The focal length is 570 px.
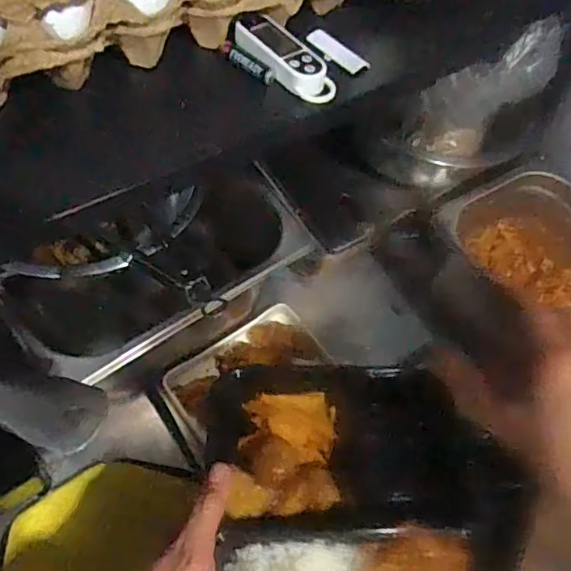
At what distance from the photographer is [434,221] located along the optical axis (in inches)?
23.29

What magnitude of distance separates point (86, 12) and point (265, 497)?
1.028ft

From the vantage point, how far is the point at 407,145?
0.579 m

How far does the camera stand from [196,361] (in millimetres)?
605

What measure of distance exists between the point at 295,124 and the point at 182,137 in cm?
11.8

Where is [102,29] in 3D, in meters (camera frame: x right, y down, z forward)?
(-0.101, -0.140, 0.312)

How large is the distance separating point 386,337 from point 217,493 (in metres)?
0.367

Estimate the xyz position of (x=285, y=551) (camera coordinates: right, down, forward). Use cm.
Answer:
(0.0, 17.2, 36.8)

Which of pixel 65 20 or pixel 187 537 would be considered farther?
pixel 187 537

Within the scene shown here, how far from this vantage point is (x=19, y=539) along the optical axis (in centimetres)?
50.0

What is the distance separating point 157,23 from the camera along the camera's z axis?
1.080 ft

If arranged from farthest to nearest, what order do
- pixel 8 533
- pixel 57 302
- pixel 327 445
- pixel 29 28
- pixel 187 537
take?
pixel 57 302
pixel 8 533
pixel 327 445
pixel 187 537
pixel 29 28

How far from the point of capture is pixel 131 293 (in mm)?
689

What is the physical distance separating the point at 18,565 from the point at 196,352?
24.8 cm

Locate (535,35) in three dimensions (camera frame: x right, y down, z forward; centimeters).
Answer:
(19.1, -19.1, 43.5)

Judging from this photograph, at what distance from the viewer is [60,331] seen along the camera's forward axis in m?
0.641

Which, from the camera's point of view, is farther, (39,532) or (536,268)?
(536,268)

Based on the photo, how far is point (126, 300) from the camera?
0.687m

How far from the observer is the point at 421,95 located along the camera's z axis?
0.556 meters

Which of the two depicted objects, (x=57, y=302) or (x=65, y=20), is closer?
(x=65, y=20)

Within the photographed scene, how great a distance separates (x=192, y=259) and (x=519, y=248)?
0.391 metres

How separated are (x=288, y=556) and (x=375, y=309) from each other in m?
0.364

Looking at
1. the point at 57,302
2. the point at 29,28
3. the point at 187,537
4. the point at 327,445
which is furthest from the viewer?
the point at 57,302
